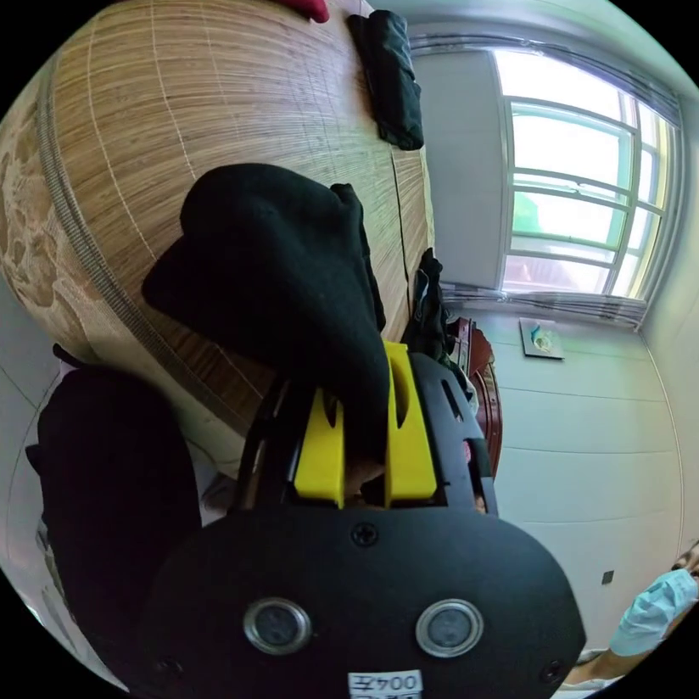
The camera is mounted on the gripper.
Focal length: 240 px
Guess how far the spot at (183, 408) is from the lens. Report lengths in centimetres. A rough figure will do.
Its depth is about 21cm.

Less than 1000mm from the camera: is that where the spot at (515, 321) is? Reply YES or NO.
NO

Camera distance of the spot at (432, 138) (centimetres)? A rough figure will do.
I'd say 155cm.

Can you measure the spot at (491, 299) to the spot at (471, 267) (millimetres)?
450mm

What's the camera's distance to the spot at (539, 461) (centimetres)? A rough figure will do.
140cm from the camera.

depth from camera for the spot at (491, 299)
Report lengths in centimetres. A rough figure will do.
Estimated at 244cm.

